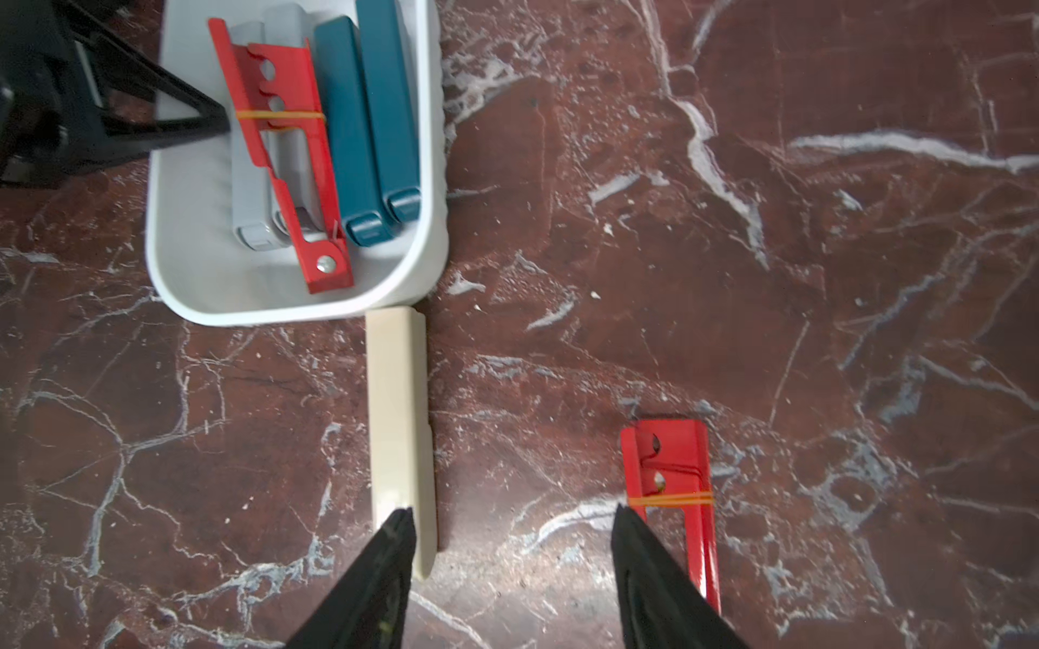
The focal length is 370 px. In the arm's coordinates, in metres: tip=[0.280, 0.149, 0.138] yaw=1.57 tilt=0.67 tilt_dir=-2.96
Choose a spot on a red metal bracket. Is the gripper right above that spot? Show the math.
Red metal bracket: at (322, 258)
Spot straight below the gripper: (543, 454)
Offset right in the picture ≈ -0.130 m
Offset up in the picture ≈ 0.107 m
Picture right, in the arm's axes = (cos(yaw), sin(yaw)) = (cos(1.57), sin(1.57)) = (0.001, 1.000)
Picture up, in the arm's axes = (-sin(yaw), cos(yaw)) = (-1.000, 0.001)
Move = offset right × picture right + offset up × picture up = -0.130 × (0.001, 1.000) + 0.107 × (-1.000, 0.001) = (-0.107, -0.130) m
Goal = tip + move = (0.280, 0.149) + (-0.107, -0.130) = (0.173, 0.019) m
Distance to move = √((-0.107)² + (-0.130)²) = 0.168 m
Lined up (within 0.02 m)? 0.168 ≥ 0.02, so no
